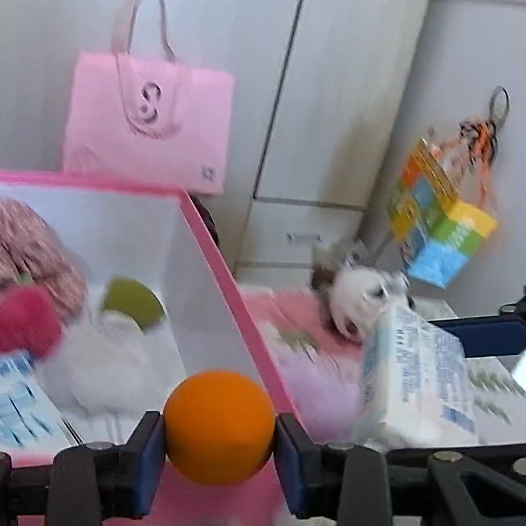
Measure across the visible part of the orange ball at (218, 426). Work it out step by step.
True size ~ 3.6 cm
Opposite edges: (218, 370), (218, 485)
Size in pixels = 485 - 370 = 115 px
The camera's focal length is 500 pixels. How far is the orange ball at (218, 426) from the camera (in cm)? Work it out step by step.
Distance from the camera = focal length * true size / size in pixels = 500 * 3.6 / 115 = 15.7 cm
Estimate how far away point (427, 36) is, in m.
1.042
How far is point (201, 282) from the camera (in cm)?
35.3
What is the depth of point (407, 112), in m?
1.135
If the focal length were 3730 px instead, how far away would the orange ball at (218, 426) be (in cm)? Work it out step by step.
Distance from the camera = focal length * true size / size in pixels = 3730 * 3.6 / 115 = 116.8 cm
